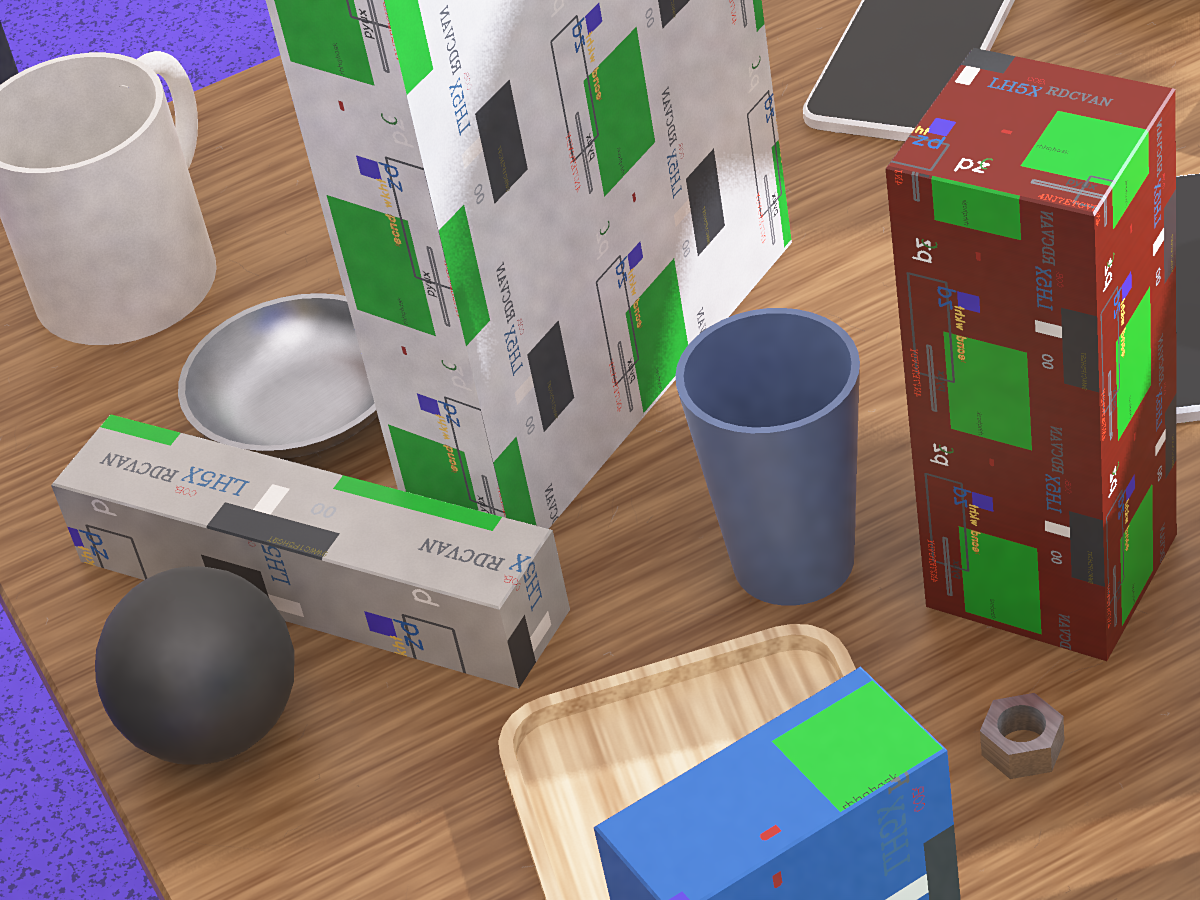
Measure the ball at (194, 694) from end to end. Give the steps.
True size ≈ 7.1 cm
Opposite edges: (194, 566), (194, 764)
Apparent size = 764 − 566 = 198 px
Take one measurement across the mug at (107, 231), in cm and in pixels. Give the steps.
True size ≈ 12.7 cm
Opposite edges: (85, 53), (121, 342)
Apparent size = √((121 − 85)² + (342 − 53)²) = 291 px
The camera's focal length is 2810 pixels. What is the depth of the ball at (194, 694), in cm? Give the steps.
Distance from the camera = focal length × true size / apparent size = 2810 × 7.1 / 198 = 100.8 cm
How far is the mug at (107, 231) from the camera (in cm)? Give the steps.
Distance from the camera = focal length × true size / apparent size = 2810 × 12.7 / 291 = 122.6 cm
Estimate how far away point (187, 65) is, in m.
2.833
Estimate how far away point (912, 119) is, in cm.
124.7
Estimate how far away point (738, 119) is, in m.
1.137
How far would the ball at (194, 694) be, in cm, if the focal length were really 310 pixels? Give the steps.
Distance from the camera = focal length × true size / apparent size = 310 × 7.1 / 198 = 11.1 cm
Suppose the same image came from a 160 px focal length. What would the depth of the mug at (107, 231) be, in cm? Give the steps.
Distance from the camera = focal length × true size / apparent size = 160 × 12.7 / 291 = 7.0 cm
